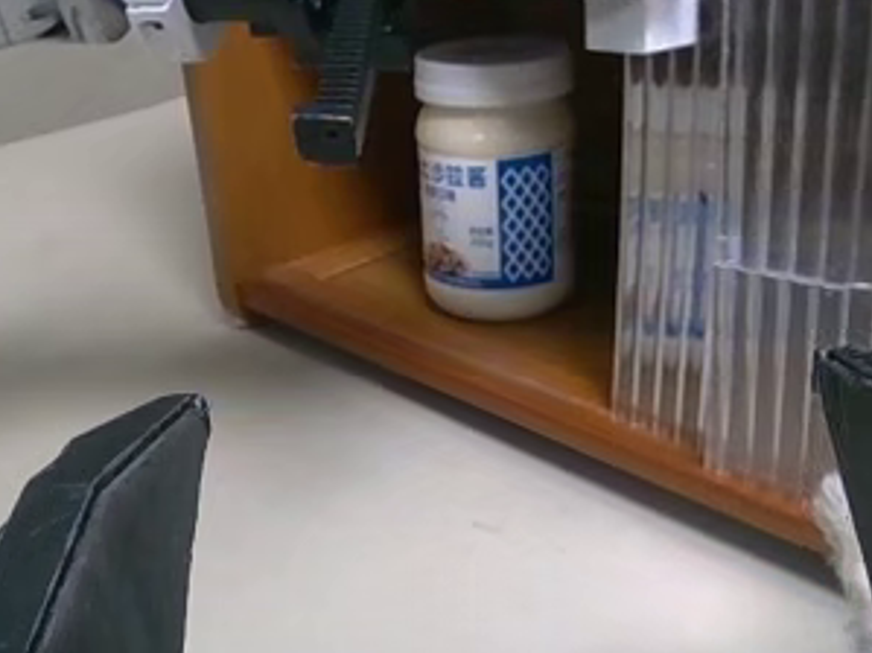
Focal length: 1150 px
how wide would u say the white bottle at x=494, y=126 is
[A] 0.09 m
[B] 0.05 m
B
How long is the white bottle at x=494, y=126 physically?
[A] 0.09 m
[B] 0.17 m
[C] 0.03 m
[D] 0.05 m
A
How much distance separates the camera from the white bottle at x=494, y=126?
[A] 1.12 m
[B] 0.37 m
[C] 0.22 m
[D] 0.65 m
B
